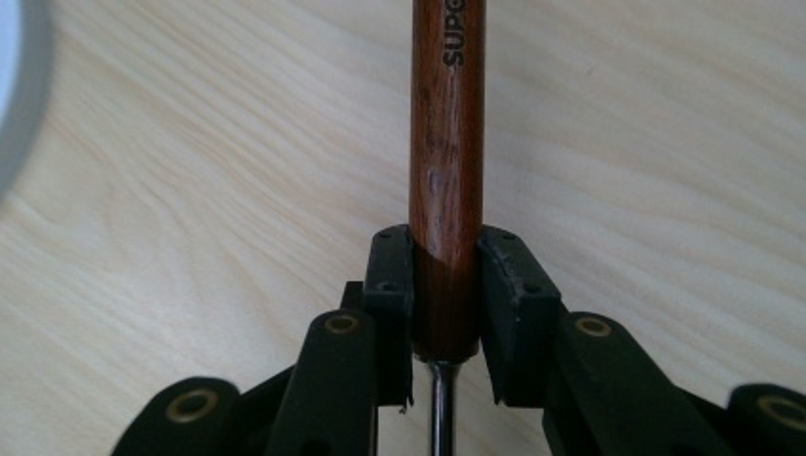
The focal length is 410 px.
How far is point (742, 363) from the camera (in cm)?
13.0
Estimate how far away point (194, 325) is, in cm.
14.4
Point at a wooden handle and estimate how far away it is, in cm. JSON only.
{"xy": [449, 19], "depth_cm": 8.2}
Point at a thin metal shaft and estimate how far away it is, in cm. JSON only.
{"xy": [443, 369], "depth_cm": 8.8}
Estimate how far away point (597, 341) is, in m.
0.06
